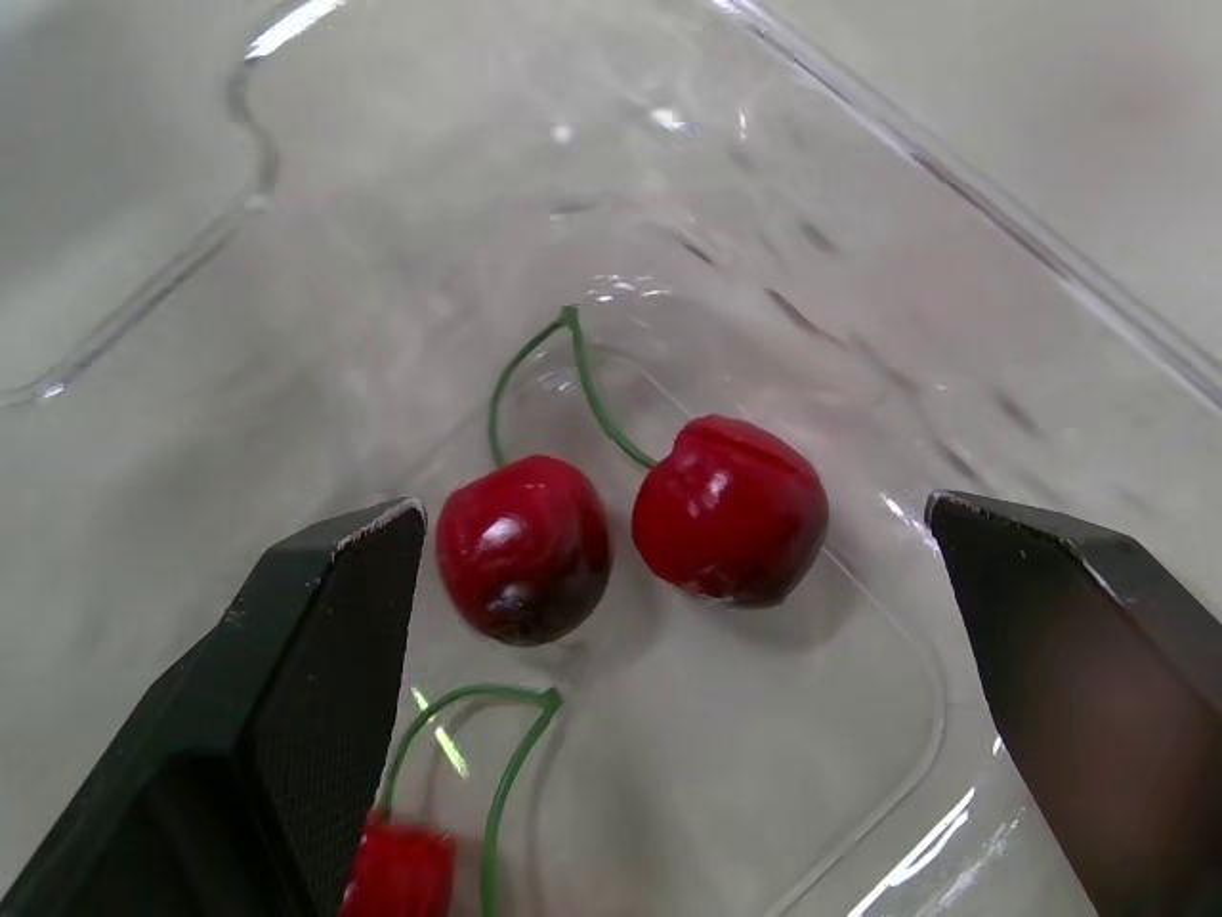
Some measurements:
In pixel coordinates where y counts downward from the top row, which of the paired stem located at (548, 698) or the cherry located at (732, 511) has the larger y value?
the paired stem
Suppose a tracker confused the two and placed the paired stem located at (548, 698) at the cherry located at (732, 511)'s location. In the image, is its error toward the right or left?
right
If the cherry located at (732, 511) were moved to the other side of the paired stem located at (548, 698), which way would it travel in the picture, left or right?
left
